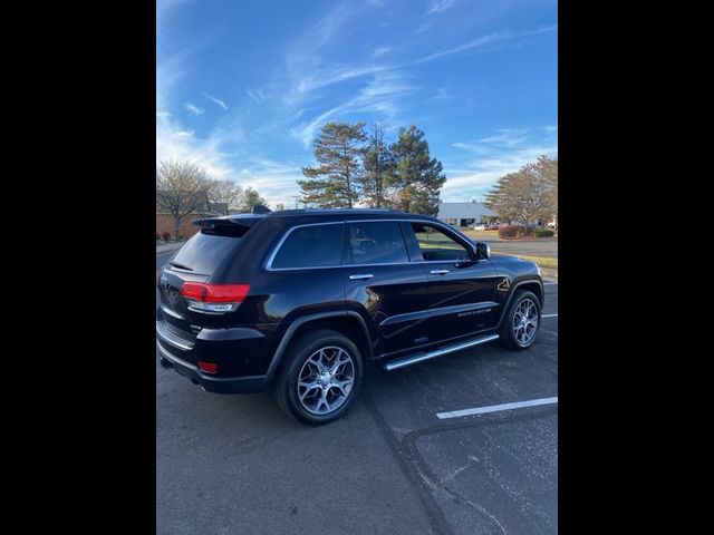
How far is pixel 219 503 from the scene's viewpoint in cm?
206

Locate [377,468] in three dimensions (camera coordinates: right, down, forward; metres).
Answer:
(0.15, 1.43, 2.35)

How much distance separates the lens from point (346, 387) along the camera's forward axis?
3064 mm

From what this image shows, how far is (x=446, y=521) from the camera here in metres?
1.92

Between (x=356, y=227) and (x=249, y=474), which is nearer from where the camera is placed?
(x=249, y=474)

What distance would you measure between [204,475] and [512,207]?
42.9 m

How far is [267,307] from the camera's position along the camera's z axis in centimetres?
259

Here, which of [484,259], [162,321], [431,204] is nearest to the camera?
[162,321]

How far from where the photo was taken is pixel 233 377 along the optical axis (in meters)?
2.57

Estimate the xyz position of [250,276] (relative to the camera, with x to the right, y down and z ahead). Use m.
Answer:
(-0.83, 0.07, 2.57)

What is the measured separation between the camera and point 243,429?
2.84m

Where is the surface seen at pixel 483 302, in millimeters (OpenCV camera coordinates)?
(1516, 421, 3967)

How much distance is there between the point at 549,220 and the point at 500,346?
38.2 m

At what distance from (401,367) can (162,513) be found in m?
2.10

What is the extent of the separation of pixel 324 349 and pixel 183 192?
3800 cm

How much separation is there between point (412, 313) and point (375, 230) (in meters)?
0.93

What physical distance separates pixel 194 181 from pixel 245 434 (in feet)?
128

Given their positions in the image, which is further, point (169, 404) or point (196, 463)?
point (169, 404)

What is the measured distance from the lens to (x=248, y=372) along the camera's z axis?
2.60 meters

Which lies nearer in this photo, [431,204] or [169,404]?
[169,404]

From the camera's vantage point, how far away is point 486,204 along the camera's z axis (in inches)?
2073

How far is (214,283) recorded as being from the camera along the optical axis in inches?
99.3

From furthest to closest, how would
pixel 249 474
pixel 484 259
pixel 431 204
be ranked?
pixel 431 204
pixel 484 259
pixel 249 474
